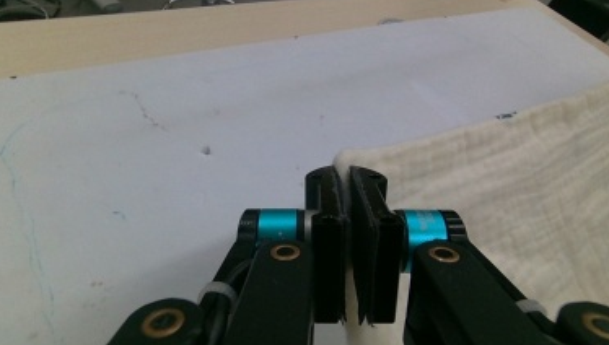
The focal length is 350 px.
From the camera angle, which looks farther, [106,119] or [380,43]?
[380,43]

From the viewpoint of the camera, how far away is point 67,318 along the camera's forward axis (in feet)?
0.456

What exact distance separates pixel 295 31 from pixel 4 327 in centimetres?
27.7

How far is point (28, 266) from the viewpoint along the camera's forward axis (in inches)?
5.82

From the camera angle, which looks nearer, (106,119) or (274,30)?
(106,119)

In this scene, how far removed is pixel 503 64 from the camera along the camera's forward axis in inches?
14.33

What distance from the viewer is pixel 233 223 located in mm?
181

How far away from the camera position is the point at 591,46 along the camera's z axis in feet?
1.490

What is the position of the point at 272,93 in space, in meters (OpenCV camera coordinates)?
(-0.022, -0.056, 0.252)

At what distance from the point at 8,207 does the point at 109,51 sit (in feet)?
0.437

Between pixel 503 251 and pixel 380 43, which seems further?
pixel 380 43

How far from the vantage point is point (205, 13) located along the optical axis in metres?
0.304

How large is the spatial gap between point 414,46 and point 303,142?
18.7cm

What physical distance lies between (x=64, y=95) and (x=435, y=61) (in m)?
0.301

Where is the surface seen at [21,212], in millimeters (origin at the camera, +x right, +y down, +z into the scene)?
(-129, 18, 161)

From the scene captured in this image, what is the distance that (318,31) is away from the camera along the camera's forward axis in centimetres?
32.0

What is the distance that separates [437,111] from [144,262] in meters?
0.237

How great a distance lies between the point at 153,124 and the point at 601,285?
0.951 feet

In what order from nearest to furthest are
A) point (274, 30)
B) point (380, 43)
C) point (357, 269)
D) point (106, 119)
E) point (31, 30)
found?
point (357, 269) → point (106, 119) → point (31, 30) → point (274, 30) → point (380, 43)

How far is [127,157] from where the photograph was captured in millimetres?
192

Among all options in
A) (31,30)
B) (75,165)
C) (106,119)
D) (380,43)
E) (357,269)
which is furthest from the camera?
(380,43)

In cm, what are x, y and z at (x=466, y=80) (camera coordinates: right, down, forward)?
(15.0, -8.5, 32.6)

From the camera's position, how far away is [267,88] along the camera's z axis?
254mm
